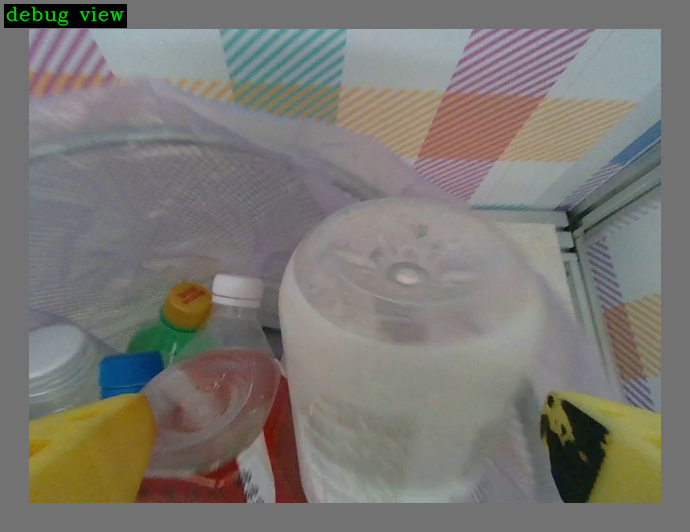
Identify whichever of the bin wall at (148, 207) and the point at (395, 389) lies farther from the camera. The bin wall at (148, 207).
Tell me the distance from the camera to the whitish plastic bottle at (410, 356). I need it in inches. 3.3 inches.
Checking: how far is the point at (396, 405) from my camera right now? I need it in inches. 3.5 inches.
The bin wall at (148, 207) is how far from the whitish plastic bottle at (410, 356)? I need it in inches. 5.8 inches.
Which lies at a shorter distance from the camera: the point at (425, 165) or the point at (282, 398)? The point at (282, 398).
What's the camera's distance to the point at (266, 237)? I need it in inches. 8.0 inches.
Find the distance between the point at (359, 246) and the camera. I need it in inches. 4.1 inches.
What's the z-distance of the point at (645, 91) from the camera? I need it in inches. 13.0 inches.
